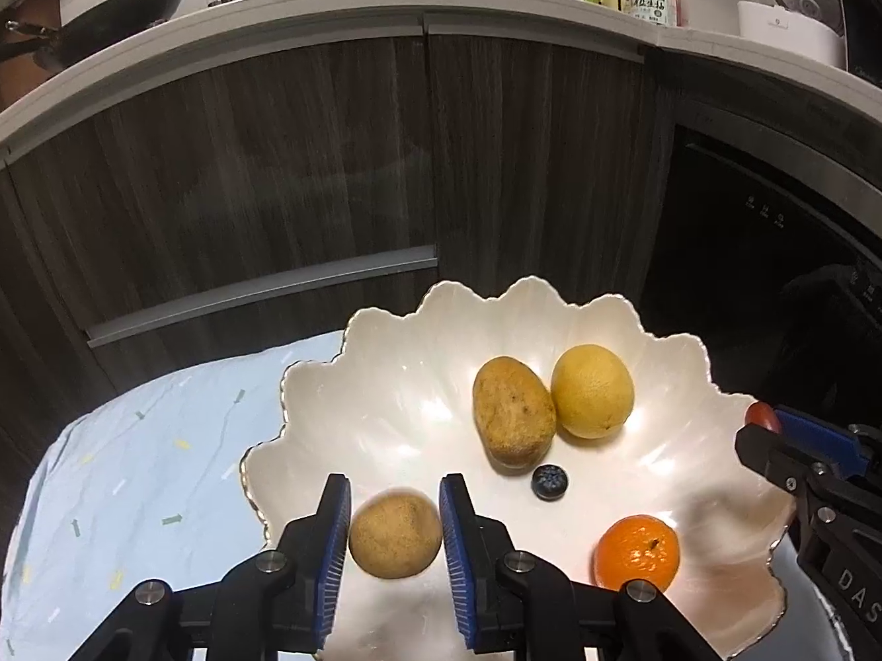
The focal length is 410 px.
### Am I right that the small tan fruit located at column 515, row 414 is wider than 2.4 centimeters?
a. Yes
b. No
a.

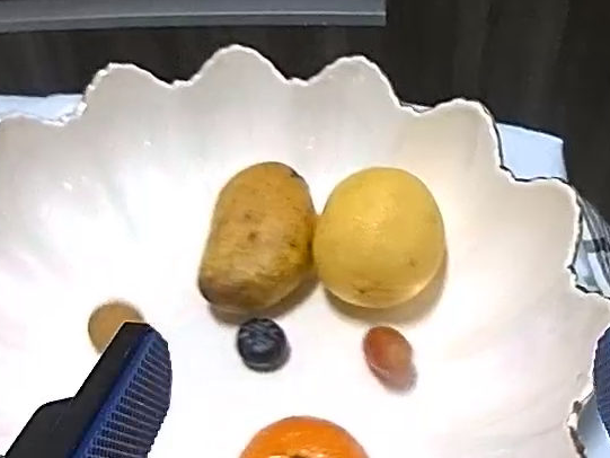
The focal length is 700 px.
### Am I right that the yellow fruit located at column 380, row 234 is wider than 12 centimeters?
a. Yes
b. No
b.

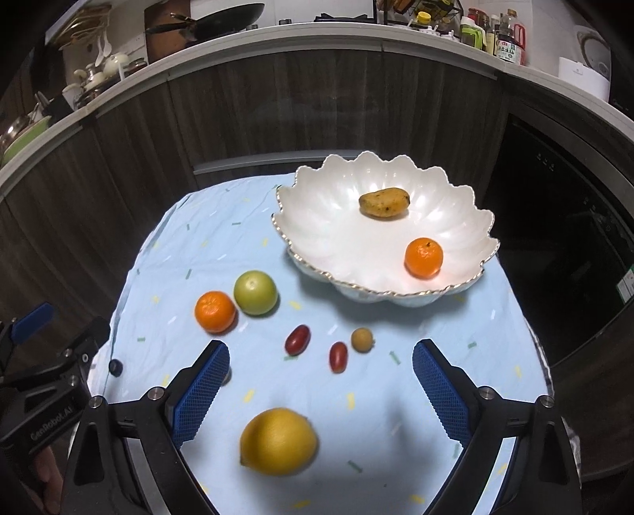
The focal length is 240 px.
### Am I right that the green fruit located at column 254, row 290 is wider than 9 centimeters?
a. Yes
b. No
b.

